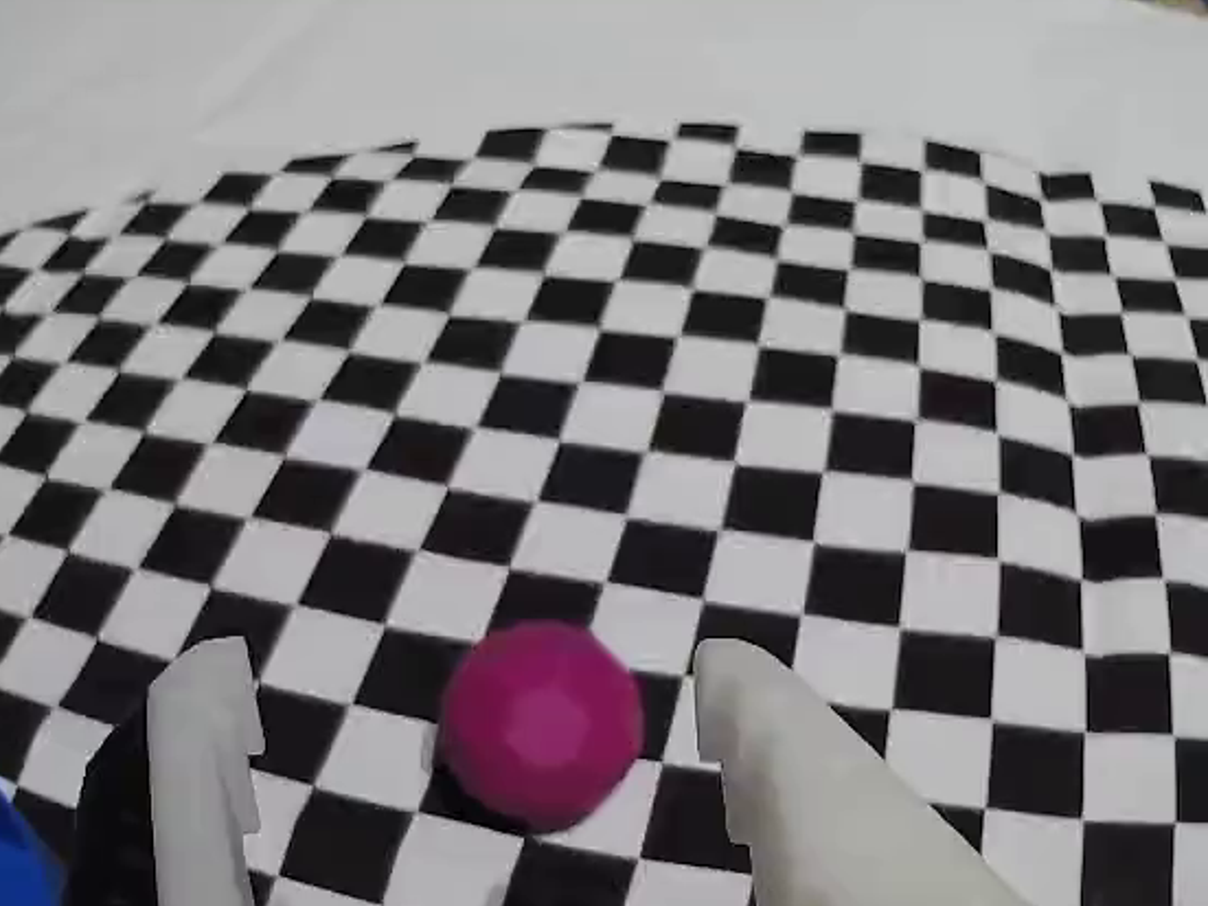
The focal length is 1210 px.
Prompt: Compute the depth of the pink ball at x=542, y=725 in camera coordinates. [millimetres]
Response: Around 184 millimetres.

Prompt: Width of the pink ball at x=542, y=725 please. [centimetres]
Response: My estimate is 3.2 centimetres.

